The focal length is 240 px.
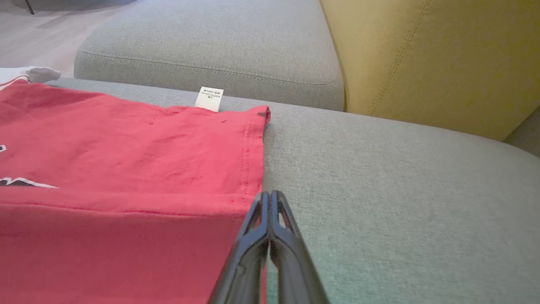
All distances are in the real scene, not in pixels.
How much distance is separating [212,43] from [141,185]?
0.404 m

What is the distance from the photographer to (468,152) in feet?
0.833

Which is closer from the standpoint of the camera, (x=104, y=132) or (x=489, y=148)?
(x=104, y=132)

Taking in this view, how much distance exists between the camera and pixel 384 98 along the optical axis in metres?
0.421

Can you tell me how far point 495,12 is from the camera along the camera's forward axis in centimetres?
32.2

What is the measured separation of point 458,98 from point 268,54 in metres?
0.339

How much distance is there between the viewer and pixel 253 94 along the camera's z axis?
1.510ft

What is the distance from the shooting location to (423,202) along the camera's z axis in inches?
7.41

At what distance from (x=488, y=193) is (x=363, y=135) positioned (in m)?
0.121

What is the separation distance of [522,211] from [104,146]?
35.4 cm

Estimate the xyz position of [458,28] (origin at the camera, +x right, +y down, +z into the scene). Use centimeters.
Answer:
(26.4, -17.3, 34.4)

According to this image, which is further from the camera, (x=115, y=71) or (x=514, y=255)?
(x=115, y=71)

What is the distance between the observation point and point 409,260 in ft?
0.491

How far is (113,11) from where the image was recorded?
1863 millimetres

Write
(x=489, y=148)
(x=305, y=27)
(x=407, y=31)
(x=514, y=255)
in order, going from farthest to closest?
(x=305, y=27) > (x=407, y=31) > (x=489, y=148) > (x=514, y=255)

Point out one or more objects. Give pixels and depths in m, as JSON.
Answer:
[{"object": "red hem", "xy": [253, 152], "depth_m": 0.186}]

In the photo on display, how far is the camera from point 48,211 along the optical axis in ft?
0.410

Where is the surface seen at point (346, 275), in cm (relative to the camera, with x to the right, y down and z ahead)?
(4.7, 7.6, 13.8)
